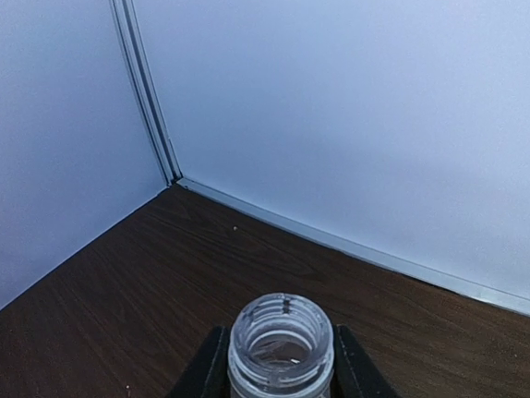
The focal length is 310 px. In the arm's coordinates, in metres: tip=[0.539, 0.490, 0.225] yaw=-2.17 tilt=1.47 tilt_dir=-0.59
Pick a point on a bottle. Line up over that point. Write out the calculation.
Bottle: at (281, 349)
Where the gripper would land: (281, 342)
Offset right in the image ≈ 0.002 m
Offset up in the image ≈ -0.008 m
Image right, in the arm's axes = (cos(yaw), sin(yaw)) = (cos(-2.17), sin(-2.17)) = (-0.564, -0.826)
Image up, in the arm's axes = (-sin(yaw), cos(yaw)) = (0.826, -0.564)
Move = offset right · image right + offset up · image up = 0.002 · (-0.564, -0.826) + (-0.008) · (0.826, -0.564) = (-0.008, 0.003) m
New position = tip + move = (0.539, 0.490) + (-0.008, 0.003) = (0.531, 0.493) m
Distance to move = √((-0.008)² + 0.003²) = 0.009 m
Lined up to begin with (within 0.02 m)? 0.009 < 0.02, so yes
